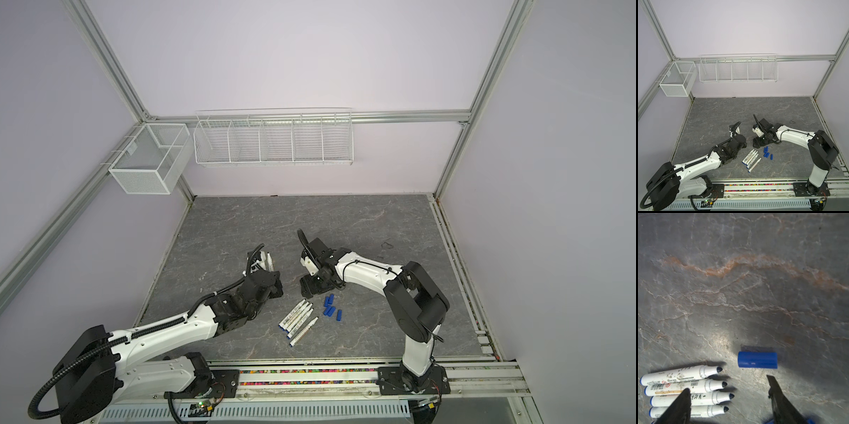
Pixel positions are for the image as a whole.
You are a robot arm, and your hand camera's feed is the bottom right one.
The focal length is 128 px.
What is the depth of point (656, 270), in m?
0.145
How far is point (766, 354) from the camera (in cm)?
11.3
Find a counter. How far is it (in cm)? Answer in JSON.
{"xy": [724, 281], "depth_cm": 12.0}
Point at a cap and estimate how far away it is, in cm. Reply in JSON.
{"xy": [757, 359], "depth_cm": 11.2}
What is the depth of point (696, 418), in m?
0.168
